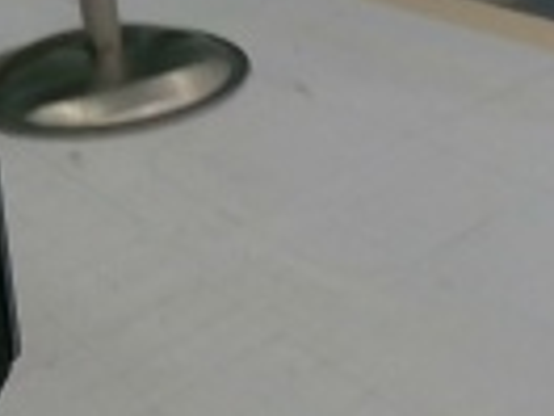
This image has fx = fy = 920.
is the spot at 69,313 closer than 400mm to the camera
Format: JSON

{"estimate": true}

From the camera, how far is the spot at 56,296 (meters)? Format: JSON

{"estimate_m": 0.312}

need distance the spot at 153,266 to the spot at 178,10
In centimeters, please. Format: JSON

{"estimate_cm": 28.8}

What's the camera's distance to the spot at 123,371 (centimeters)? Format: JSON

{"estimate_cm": 27.6}

